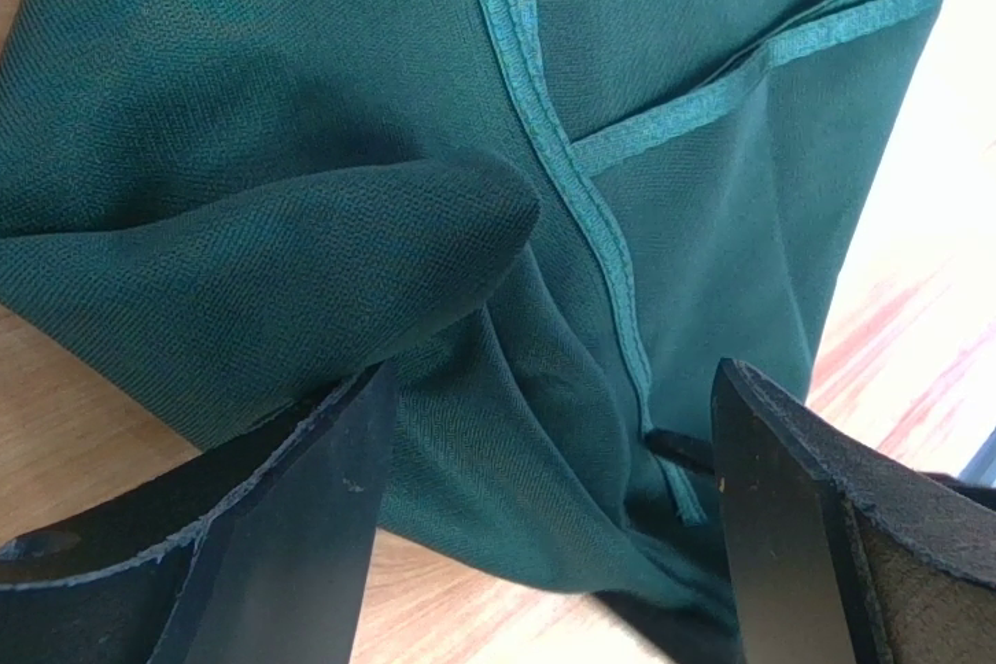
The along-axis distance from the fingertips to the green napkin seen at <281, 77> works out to 2.9 cm.
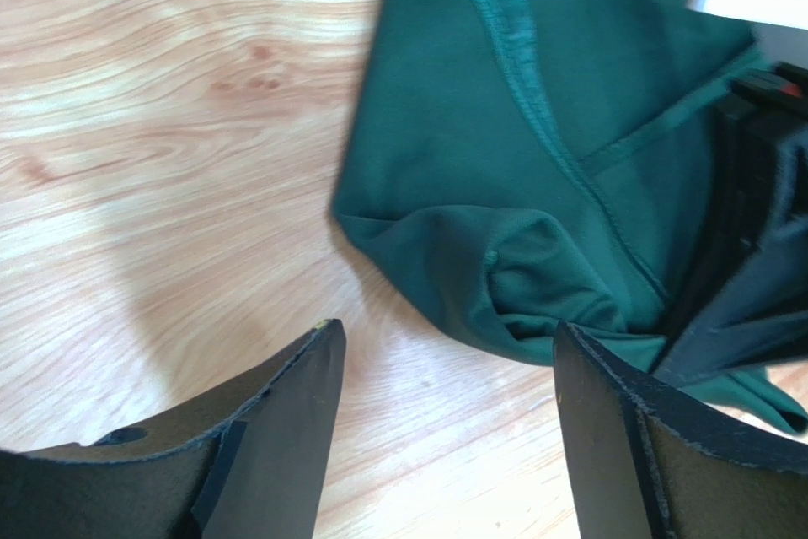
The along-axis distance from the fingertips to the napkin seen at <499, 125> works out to 11.0 cm.
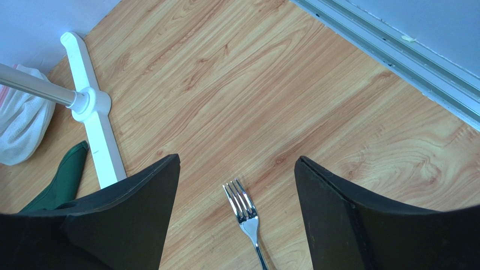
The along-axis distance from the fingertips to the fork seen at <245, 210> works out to 1.7 cm.
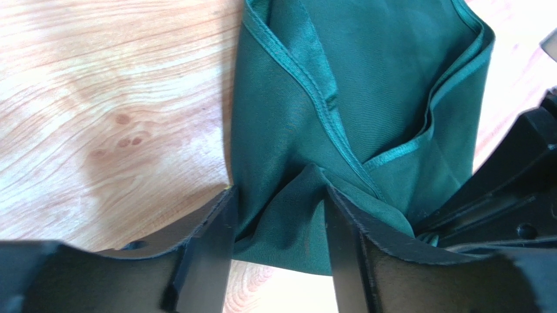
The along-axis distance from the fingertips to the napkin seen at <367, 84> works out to 8.3 cm.
